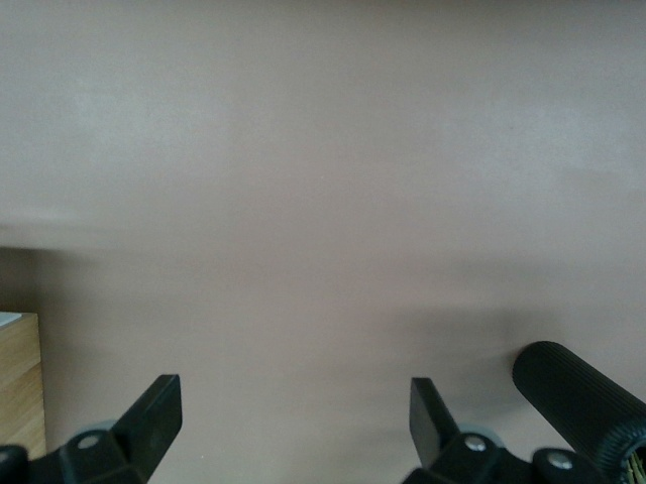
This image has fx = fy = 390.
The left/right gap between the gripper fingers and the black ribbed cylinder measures 318 millimetres to the right.
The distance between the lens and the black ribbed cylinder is 429 millimetres.
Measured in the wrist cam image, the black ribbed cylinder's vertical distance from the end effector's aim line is 165 millimetres down.
